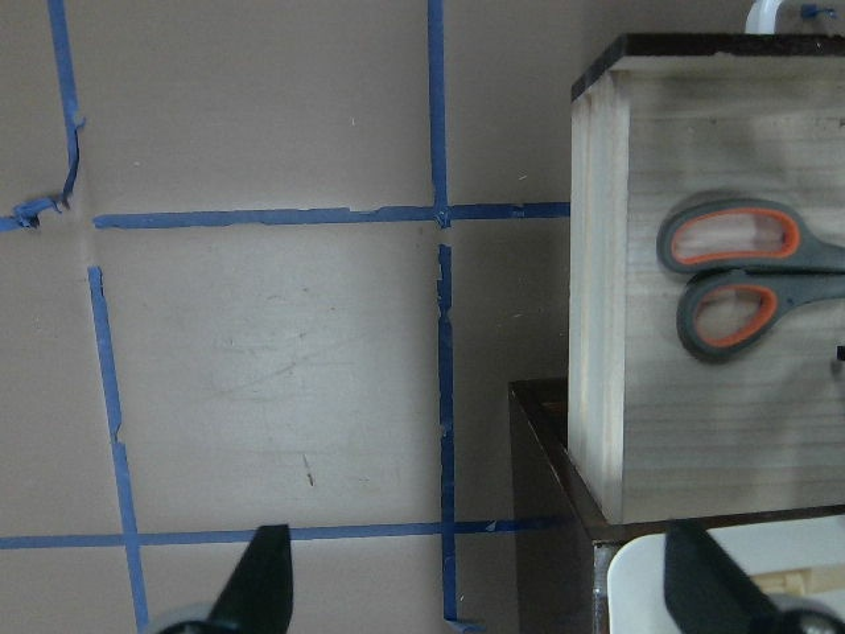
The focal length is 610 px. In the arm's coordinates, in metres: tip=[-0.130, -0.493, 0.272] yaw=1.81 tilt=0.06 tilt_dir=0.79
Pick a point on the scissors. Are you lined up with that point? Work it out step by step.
Scissors: at (770, 274)
Spot straight below the gripper: (432, 334)
Error right in the picture ≈ 0.168 m
Error up in the picture ≈ 0.052 m
Picture right, in the arm's axes = (cos(yaw), sin(yaw)) = (cos(1.81), sin(1.81)) = (-0.237, 0.972)
Picture up, in the arm's axes = (-sin(yaw), cos(yaw)) = (-0.972, -0.237)
Move = error right × picture right + error up × picture up = 0.168 × (-0.237, 0.972) + 0.052 × (-0.972, -0.237) = (-0.090, 0.151) m
Target = tip + move = (-0.130, -0.493) + (-0.090, 0.151) = (-0.220, -0.342) m
Distance to move = √((-0.090)² + 0.151²) = 0.176 m
Lined up (within 0.02 m)? 0.176 ≥ 0.02, so no
